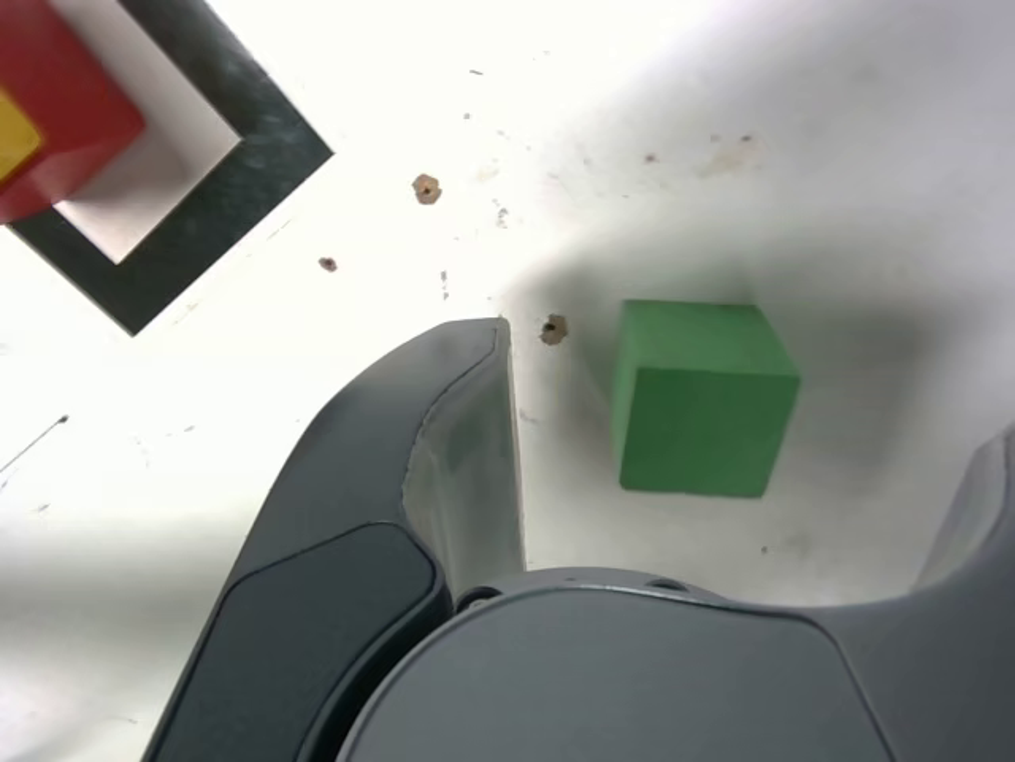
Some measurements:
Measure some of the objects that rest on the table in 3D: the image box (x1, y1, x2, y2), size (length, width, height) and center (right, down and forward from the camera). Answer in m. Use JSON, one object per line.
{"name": "green cube", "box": [612, 302, 799, 497], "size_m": [0.041, 0.040, 0.041], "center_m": [0.051, 0.002, 0.176]}

